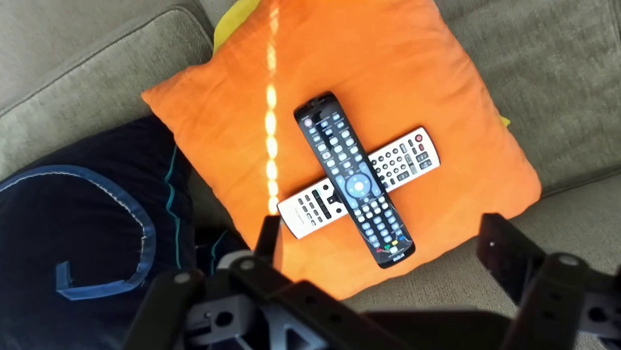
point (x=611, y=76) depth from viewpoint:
21.5 inches
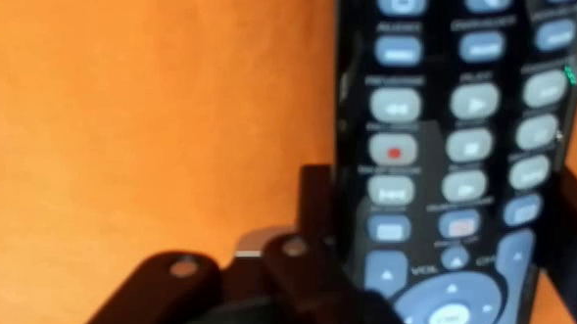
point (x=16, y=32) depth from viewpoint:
6.5 inches
